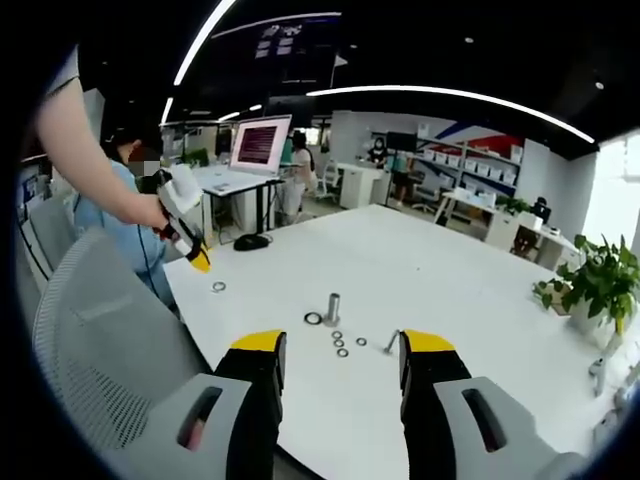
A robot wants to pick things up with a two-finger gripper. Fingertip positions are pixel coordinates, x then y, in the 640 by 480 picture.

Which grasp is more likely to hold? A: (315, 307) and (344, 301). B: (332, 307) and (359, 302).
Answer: A

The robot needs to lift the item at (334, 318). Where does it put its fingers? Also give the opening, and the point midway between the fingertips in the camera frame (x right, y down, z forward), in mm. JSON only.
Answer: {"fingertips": [[317, 305], [349, 310]], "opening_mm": 57, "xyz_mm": [-5, 124, 367]}

